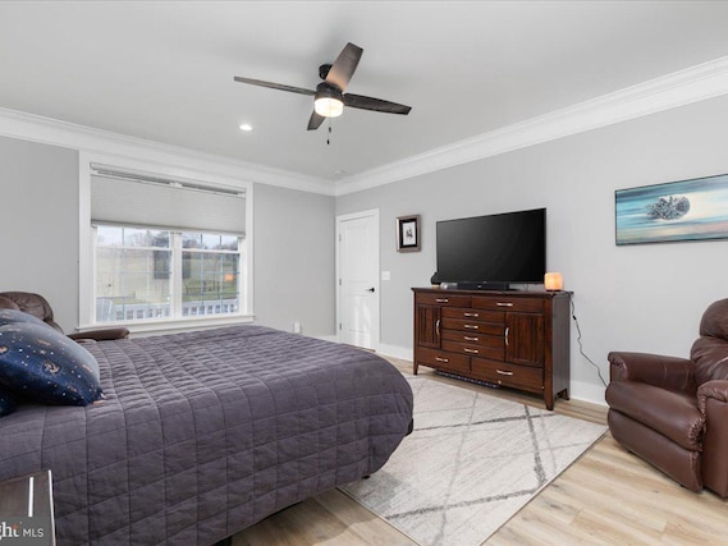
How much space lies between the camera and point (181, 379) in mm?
1657

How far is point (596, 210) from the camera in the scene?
3.27m

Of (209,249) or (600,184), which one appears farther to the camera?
(209,249)

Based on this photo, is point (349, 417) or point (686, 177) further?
point (686, 177)

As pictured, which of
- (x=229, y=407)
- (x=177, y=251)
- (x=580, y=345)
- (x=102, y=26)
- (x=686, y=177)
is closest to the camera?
(x=229, y=407)

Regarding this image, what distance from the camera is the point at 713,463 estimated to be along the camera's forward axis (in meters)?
1.85

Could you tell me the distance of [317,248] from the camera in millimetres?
5794

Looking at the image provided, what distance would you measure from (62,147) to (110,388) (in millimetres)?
3475

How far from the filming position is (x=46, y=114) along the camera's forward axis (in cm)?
351

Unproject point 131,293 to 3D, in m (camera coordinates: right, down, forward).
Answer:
(-2.66, 0.24, 4.25)

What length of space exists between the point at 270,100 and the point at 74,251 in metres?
2.58

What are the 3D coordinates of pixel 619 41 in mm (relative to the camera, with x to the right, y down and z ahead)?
(1675, -1515, 2380)

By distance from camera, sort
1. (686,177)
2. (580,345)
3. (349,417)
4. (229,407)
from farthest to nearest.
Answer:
1. (580,345)
2. (686,177)
3. (349,417)
4. (229,407)

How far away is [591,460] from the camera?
228 cm

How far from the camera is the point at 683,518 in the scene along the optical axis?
1740 millimetres

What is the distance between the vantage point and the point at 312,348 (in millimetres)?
2234

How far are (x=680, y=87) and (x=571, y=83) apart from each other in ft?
2.63

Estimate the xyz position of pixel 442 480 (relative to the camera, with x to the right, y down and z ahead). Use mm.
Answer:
(447, 1185, 2094)

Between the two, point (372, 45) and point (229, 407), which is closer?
point (229, 407)

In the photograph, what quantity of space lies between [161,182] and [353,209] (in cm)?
261

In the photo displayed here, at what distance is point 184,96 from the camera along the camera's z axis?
124 inches

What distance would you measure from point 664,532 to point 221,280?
4.75 m

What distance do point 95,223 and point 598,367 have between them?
5185 mm
